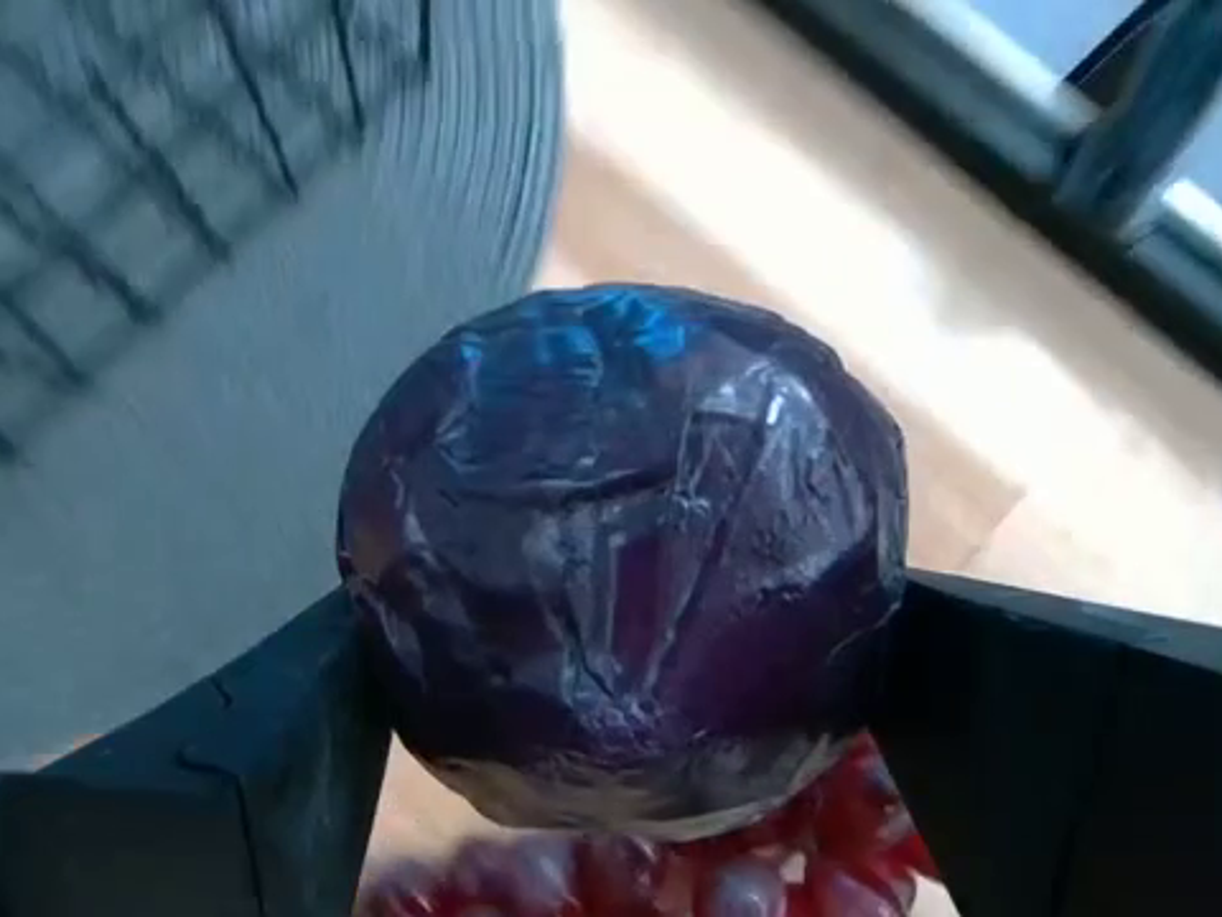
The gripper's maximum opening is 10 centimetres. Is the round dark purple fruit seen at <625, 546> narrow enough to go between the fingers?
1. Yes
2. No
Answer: 1
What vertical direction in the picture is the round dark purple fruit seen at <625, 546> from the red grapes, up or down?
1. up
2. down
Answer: 1
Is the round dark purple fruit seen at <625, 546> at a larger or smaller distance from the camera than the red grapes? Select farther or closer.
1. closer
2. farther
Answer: 1
